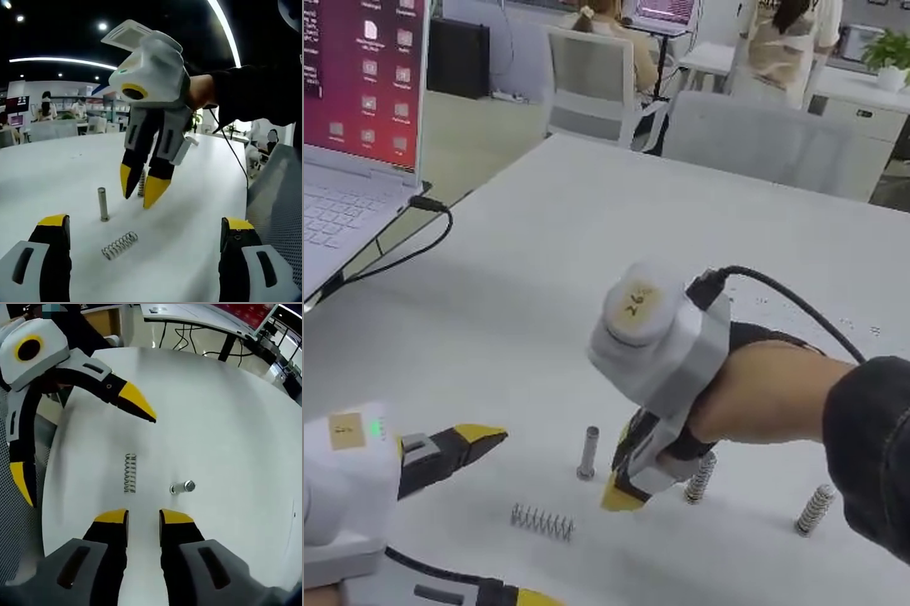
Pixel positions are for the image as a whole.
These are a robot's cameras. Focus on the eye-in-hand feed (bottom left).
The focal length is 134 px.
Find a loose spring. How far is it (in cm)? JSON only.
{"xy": [130, 473], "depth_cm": 18.0}
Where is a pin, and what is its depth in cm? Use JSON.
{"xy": [180, 487], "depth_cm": 13.2}
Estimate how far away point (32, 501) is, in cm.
9.7
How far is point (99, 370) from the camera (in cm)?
11.9
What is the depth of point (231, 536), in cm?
14.2
